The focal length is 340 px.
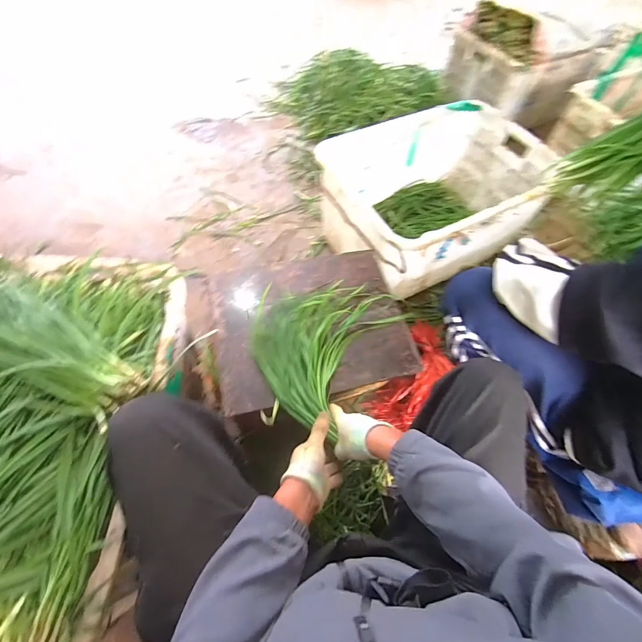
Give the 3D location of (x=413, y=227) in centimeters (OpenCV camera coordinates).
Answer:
(34.5, -34.7, 126.1)

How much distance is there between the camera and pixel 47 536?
0.477 meters

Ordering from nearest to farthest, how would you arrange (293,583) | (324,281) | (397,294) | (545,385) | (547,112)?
(293,583) < (545,385) < (324,281) < (397,294) < (547,112)

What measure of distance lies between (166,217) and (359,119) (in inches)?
36.99

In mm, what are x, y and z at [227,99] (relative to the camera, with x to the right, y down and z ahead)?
(-490, -1166, 1780)

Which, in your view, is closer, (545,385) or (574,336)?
(574,336)

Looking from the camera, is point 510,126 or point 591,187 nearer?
point 591,187

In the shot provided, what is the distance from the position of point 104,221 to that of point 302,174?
0.815m

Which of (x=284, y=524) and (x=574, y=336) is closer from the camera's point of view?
(x=284, y=524)

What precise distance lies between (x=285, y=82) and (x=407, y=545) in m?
2.067

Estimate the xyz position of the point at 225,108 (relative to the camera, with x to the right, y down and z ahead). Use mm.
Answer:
(-493, -1098, 1746)

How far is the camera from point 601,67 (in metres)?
1.594

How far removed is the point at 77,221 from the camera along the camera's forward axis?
1273 mm

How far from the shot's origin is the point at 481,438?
1.661 ft

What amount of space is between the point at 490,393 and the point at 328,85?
5.373ft

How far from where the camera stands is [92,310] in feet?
2.261

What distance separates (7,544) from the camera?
460 mm

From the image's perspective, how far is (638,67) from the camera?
1269mm

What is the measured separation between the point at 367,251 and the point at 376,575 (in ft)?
2.470

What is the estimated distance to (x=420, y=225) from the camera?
4.163 feet

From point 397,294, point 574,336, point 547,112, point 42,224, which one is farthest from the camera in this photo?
point 547,112

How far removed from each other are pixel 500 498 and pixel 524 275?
343 mm

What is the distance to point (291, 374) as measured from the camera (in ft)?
2.309
